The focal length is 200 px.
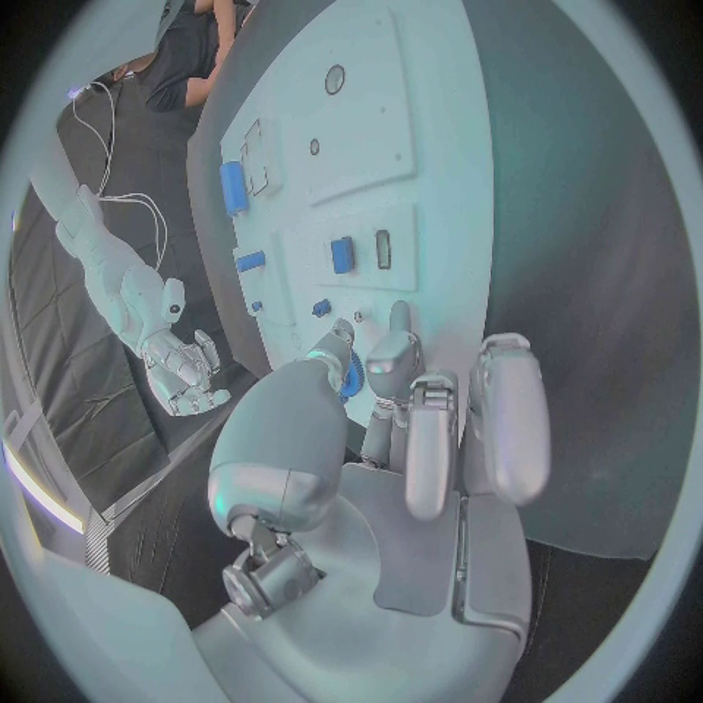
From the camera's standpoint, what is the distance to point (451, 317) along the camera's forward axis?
14.0 centimetres

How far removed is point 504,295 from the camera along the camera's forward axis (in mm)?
111

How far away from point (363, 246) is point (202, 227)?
0.562 metres

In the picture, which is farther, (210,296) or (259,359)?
(210,296)

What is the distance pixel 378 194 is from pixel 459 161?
6.5cm

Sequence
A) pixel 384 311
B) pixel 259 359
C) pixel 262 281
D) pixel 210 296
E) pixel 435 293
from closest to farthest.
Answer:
pixel 435 293, pixel 384 311, pixel 262 281, pixel 259 359, pixel 210 296

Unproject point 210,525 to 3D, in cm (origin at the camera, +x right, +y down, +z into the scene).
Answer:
(-57.3, 54.8, 55.2)

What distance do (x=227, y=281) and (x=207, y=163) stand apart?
0.240 metres

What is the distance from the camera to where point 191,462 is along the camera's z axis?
0.782 meters

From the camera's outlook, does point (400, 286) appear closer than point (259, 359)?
Yes

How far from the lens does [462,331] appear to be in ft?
0.455

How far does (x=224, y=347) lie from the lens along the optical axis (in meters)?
0.916

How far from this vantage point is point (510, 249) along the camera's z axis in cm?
9.9

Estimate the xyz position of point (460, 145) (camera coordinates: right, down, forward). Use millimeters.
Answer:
(67, -104, 89)

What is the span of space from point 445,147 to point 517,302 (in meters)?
0.095

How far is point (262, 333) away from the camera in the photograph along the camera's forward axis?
1.183ft

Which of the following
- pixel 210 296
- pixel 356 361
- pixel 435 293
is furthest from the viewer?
pixel 210 296

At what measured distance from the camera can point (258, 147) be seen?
0.547 feet

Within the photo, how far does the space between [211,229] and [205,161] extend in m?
0.137

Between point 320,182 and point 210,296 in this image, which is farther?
point 210,296

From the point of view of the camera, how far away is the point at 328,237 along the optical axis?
0.581ft

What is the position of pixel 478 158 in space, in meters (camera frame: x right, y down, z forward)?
(0.076, -0.096, 0.087)
